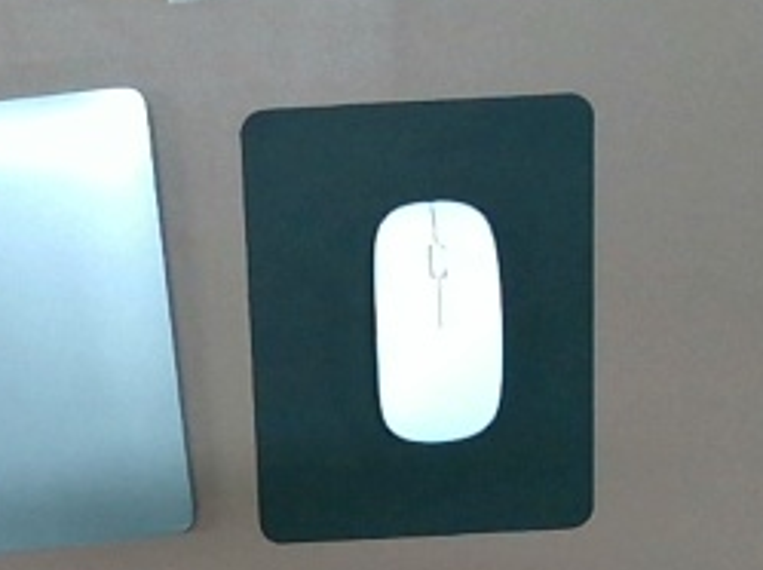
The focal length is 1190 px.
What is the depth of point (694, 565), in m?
0.585
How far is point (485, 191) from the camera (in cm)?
55.3
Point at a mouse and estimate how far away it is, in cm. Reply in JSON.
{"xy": [436, 271], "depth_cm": 55.9}
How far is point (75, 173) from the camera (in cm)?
54.1
